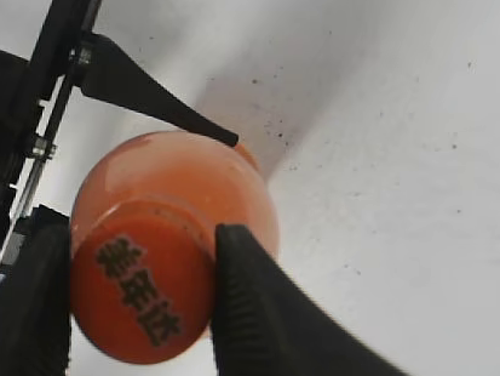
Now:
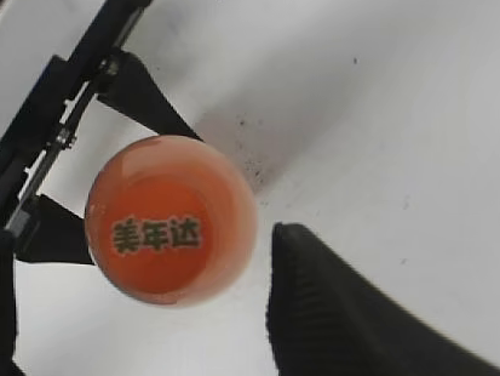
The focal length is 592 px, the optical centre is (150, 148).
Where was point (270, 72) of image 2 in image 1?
[275, 17]
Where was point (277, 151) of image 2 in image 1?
[298, 104]
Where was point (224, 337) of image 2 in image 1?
hidden
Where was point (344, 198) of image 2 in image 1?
[382, 143]
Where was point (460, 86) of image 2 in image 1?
out of view
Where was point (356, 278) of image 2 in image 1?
on the gripper
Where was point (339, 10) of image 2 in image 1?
out of view
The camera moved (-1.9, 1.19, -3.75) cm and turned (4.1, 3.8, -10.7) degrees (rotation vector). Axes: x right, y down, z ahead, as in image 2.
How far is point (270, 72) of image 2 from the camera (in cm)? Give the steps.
In image 1: (275, 17)
Lens distortion: small
Corrected for the turn = (275, 17) rotated by (-4.1, -3.8, 10.7) degrees = (251, 83)
Shift in x = 251 - 270 = -19 px
Pixels from centre = 251 - 150 = 101 px
Depth = (focal length * move right - pixels from centre * move ahead) / shift = (592 * (-1.9) - 101 * (-3.75)) / (-19) = (-1124.8 - (-378.75)) / (-19) = -746.05 / (-19) = 39.3 cm
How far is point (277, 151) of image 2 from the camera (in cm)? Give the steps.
In image 1: (298, 104)
Lens distortion: small
Corrected for the turn = (298, 104) rotated by (-4.1, -3.8, 10.7) degrees = (259, 171)
Shift in y = 171 - 151 = 20 px
Pixels from centre = 171 - 148 = 23 px
Depth = (focal length * move down - pixels from centre * move ahead) / shift = (592 * 1.19 - 23 * (-3.75)) / 20 = (704.48 - (-86.25)) / 20 = 790.73 / 20 = 39.5 cm
